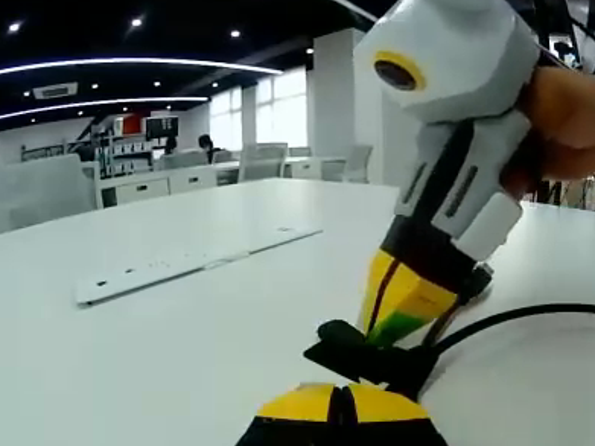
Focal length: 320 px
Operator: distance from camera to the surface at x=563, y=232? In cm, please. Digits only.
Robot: 34.7
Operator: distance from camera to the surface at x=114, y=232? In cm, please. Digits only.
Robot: 48.3
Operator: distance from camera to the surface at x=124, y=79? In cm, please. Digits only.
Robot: 531.9
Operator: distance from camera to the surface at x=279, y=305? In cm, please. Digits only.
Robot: 22.6
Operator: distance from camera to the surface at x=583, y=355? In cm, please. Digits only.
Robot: 11.6
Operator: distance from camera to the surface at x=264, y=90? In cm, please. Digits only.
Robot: 586.7
